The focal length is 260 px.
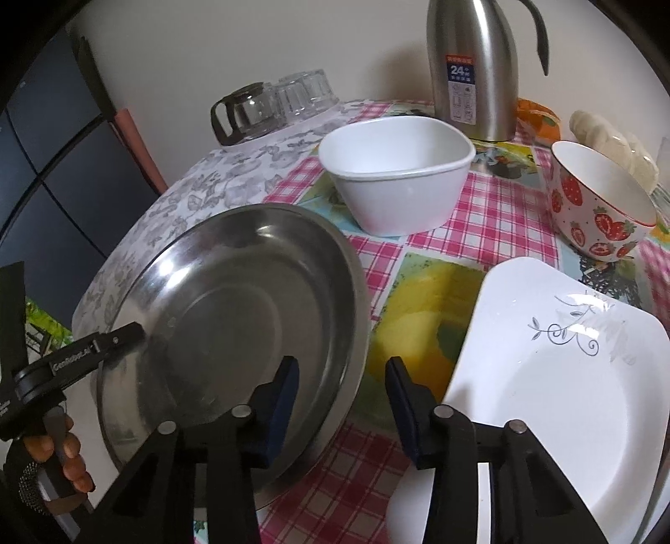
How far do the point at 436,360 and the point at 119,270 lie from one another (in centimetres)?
43.1

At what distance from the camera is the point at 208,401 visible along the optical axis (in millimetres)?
143

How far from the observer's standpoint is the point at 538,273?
0.11m

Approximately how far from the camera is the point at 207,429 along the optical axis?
2.59 inches

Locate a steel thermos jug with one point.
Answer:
(473, 70)

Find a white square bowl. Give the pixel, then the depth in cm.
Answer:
[398,176], 12.9 cm

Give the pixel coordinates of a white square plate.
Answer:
[565, 397]

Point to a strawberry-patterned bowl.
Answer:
(594, 209)

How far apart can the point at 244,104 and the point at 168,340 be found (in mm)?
450

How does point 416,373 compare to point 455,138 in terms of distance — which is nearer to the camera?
point 416,373

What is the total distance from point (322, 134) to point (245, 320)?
327 mm

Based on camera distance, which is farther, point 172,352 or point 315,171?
point 315,171

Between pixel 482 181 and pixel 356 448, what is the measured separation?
247mm

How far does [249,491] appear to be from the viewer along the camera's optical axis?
0.150ft

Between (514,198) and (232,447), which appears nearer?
(232,447)

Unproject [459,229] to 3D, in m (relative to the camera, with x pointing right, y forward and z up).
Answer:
(0.092, 0.178, 0.050)

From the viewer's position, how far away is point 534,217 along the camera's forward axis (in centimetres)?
16.8

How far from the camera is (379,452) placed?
0.11 metres

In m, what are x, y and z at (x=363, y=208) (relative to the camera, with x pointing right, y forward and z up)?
(0.016, 0.163, 0.057)

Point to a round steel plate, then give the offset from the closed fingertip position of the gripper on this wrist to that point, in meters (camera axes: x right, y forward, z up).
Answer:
[235, 301], offset (-0.080, 0.055, 0.031)

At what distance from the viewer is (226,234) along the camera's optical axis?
20.6 cm

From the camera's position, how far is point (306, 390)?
0.13 m

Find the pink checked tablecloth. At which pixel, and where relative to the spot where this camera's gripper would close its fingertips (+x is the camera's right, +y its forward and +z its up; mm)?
(481,226), offset (111, 47, 91)
